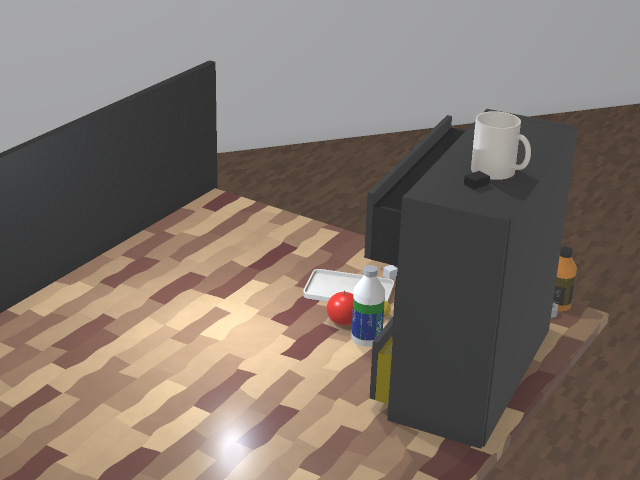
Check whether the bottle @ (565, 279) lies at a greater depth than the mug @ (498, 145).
yes
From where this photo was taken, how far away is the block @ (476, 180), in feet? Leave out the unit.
6.8
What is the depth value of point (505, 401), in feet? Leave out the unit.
7.6
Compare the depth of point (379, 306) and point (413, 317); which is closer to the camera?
point (413, 317)
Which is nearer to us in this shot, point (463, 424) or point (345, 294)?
point (463, 424)
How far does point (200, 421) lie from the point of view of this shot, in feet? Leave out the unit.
7.5
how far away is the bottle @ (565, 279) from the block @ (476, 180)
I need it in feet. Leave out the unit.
2.1
